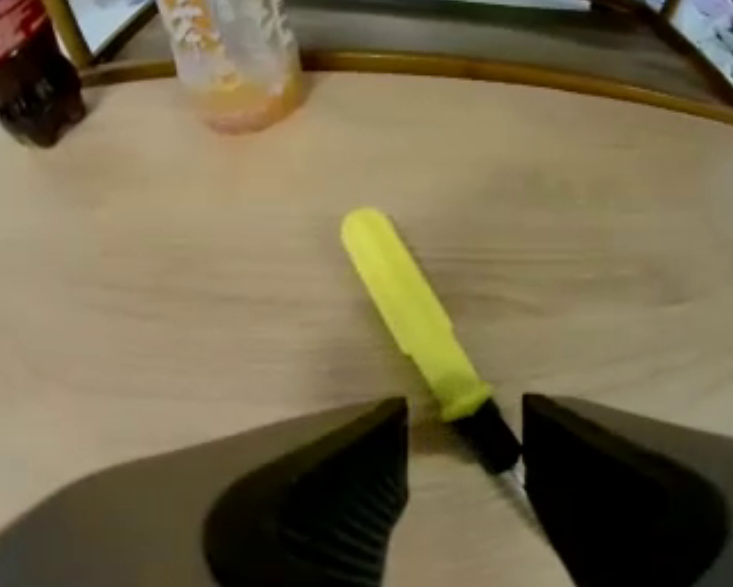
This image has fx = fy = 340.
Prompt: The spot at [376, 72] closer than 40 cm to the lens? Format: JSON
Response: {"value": true}

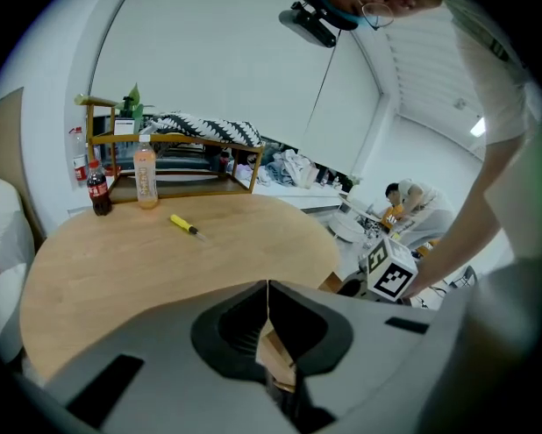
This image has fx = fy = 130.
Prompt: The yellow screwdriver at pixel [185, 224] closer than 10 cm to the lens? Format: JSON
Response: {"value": false}

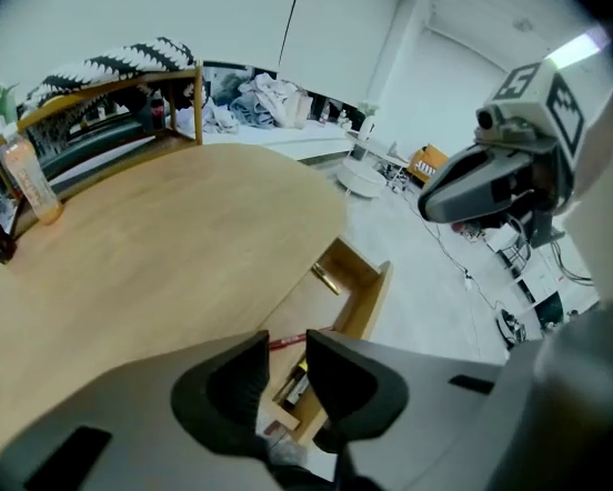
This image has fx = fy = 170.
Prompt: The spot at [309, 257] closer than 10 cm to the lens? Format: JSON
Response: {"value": false}

